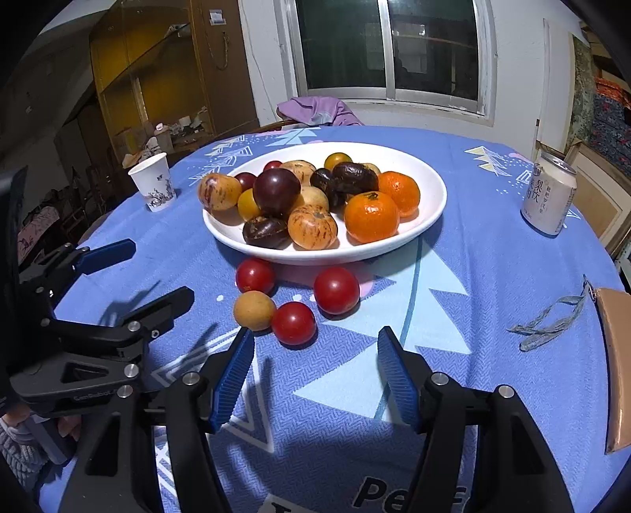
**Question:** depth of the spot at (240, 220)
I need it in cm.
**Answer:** Its depth is about 24.3 cm.

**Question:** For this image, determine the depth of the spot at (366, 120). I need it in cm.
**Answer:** 114.0 cm.

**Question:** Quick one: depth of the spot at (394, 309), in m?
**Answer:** Around 0.161 m.

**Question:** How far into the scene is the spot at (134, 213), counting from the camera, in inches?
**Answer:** It's 13.3 in away.

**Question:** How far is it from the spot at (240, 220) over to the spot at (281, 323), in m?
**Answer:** The distance is about 0.146 m.

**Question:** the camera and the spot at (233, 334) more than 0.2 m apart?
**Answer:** nope

